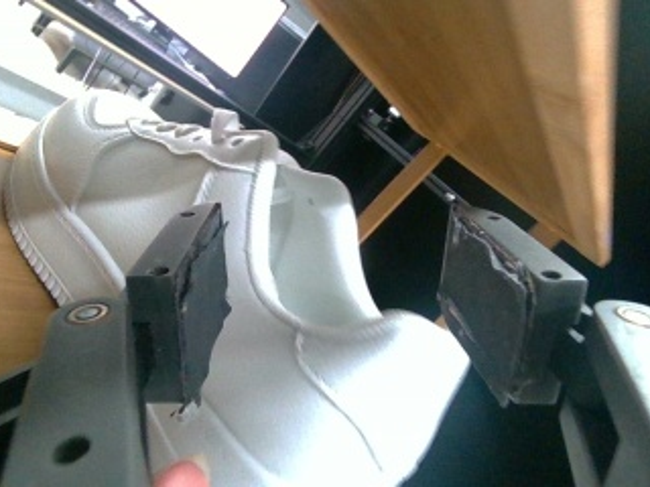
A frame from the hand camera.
Q: Determine whether point (159, 268) is located at a distance greater than 200 millimetres from the camera. Yes or no?
A: No
Q: Determine whether point (163, 297) is located at a distance greater than 200 millimetres from the camera. Yes or no?
A: No
Q: Determine whether point (173, 303) is located at a distance greater than 50 millimetres from the camera. Yes or no?
A: Yes
